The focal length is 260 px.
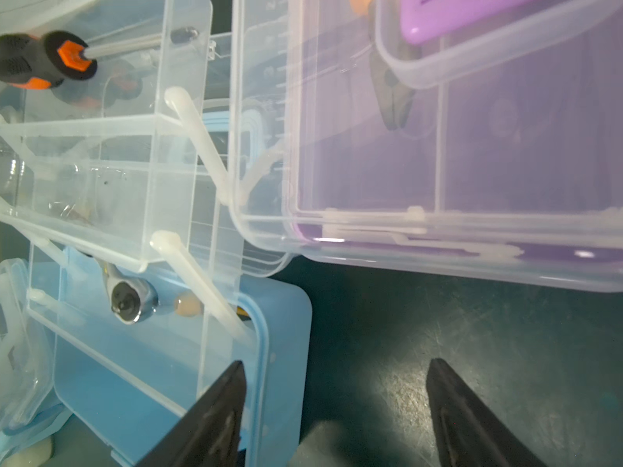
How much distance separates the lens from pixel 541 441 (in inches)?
5.94

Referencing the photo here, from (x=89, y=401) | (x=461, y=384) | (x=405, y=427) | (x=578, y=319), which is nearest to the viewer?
(x=461, y=384)

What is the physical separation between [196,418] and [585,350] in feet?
0.659

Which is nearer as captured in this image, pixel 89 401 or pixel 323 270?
pixel 323 270

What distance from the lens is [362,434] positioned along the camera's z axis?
0.205m

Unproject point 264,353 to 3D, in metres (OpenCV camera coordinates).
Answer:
(-0.027, 0.067, 0.159)

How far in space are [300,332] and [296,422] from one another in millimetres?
69

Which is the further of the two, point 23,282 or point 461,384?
point 23,282

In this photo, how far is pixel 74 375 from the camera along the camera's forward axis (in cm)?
29.8

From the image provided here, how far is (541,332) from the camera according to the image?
0.151 m

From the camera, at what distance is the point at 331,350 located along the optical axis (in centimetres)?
21.8

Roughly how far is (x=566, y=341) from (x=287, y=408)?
0.600ft

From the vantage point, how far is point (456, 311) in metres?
0.173

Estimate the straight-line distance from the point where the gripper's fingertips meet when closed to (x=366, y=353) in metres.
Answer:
0.121

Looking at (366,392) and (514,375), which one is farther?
(366,392)

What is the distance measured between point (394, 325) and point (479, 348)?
0.056 meters

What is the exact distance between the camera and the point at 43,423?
0.382 metres

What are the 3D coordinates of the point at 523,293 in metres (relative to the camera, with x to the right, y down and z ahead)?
(0.132, 0.035, 0.156)

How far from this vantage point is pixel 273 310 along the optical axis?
170 millimetres

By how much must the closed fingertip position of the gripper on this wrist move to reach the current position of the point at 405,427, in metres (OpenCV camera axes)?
(0.063, 0.083, 0.094)

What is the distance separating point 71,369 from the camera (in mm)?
299

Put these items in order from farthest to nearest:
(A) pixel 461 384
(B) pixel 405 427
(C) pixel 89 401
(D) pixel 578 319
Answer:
(C) pixel 89 401 → (B) pixel 405 427 → (D) pixel 578 319 → (A) pixel 461 384

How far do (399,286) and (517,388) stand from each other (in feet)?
0.295

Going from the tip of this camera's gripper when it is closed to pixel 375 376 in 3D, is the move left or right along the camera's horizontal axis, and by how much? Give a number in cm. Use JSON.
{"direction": "right", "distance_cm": 4.4}

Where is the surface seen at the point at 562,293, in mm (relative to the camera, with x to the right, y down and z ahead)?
(149, 33, 146)

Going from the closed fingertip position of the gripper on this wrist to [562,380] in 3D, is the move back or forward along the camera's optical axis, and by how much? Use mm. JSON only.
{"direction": "forward", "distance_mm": 51}

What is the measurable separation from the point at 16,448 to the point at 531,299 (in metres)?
0.611
